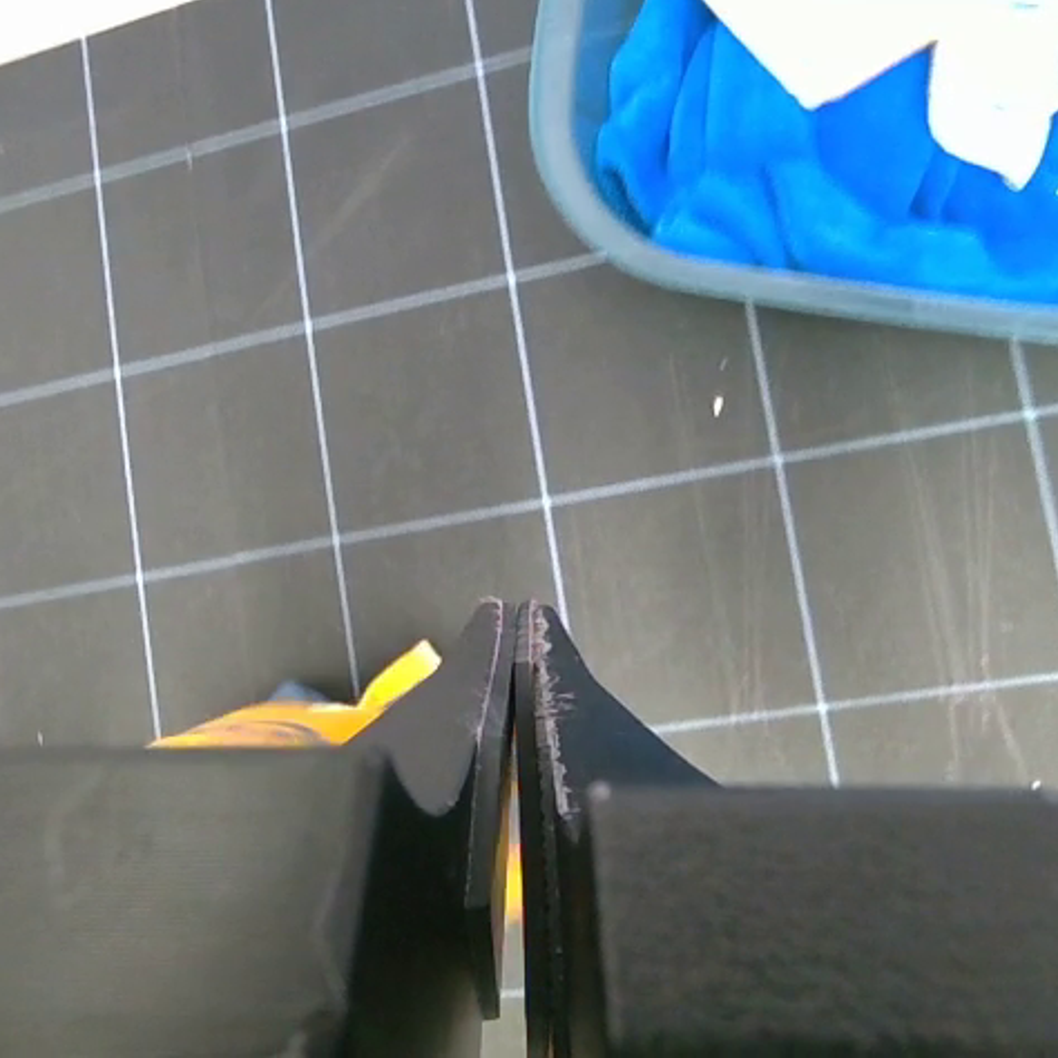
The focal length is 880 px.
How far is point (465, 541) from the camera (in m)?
0.408
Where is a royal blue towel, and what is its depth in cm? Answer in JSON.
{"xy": [713, 159], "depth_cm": 34.0}
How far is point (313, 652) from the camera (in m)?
0.420
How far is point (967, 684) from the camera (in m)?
0.361
